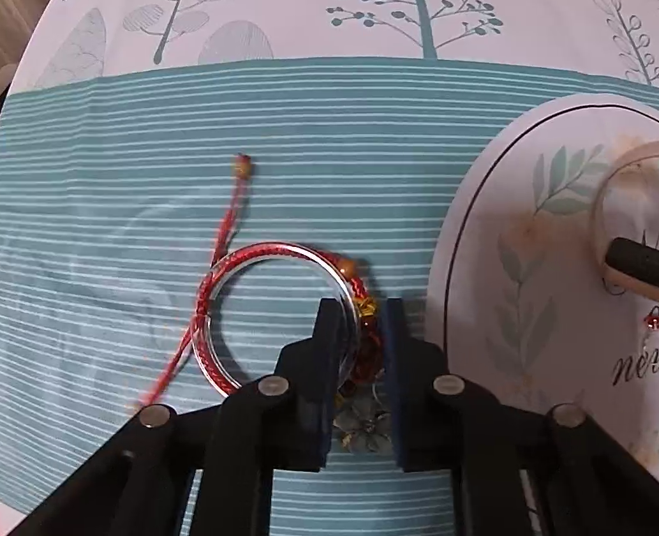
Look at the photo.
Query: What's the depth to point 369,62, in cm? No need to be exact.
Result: It's roughly 15 centimeters from the lens.
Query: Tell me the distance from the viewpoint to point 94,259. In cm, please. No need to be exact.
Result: I'd say 14 centimeters.
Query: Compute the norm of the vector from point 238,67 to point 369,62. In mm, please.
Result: Around 57 millimeters, point to point.
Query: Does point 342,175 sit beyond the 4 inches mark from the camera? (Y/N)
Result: Y
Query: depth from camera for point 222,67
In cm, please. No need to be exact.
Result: 15 centimeters from the camera.
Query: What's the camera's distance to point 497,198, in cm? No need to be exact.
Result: Estimated at 14 centimeters.
